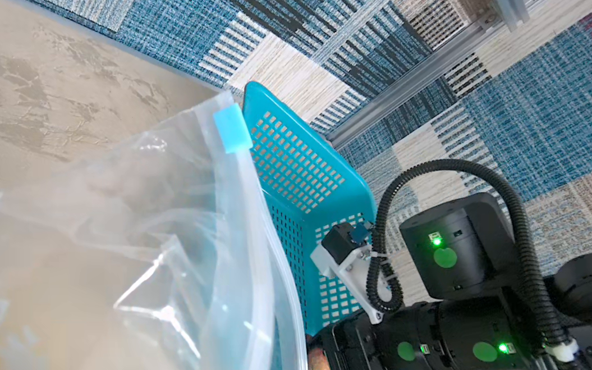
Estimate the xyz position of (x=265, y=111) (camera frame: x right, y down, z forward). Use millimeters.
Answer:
(-44, -87, 494)

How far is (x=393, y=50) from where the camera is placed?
0.78 meters

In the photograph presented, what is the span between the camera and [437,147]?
0.82m

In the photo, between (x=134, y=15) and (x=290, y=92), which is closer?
(x=134, y=15)

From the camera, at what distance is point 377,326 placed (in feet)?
1.18

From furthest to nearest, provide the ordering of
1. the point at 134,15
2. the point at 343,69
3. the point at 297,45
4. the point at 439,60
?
the point at 439,60
the point at 343,69
the point at 297,45
the point at 134,15

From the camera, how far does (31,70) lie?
0.35 metres

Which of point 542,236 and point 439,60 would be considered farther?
point 439,60

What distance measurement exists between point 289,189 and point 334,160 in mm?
76

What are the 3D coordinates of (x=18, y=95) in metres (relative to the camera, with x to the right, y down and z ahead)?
(-0.266, -0.081, 0.327)

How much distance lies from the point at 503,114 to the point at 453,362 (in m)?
0.56

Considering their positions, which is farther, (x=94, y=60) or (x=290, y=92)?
(x=290, y=92)

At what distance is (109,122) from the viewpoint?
1.317 feet

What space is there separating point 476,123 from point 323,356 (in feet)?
1.93

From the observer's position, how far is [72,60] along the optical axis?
0.40 meters

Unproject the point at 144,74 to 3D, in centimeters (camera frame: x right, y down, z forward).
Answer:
(-20.7, -13.8, 49.2)

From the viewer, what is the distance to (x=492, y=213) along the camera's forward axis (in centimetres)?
30.5

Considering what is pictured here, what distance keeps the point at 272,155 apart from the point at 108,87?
231 mm

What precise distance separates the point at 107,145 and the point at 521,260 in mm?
381

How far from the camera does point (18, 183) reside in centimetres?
28.7

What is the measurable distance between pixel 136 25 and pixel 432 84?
59.6 centimetres

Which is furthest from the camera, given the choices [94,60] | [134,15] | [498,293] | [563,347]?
[134,15]

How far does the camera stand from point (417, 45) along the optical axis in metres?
0.80
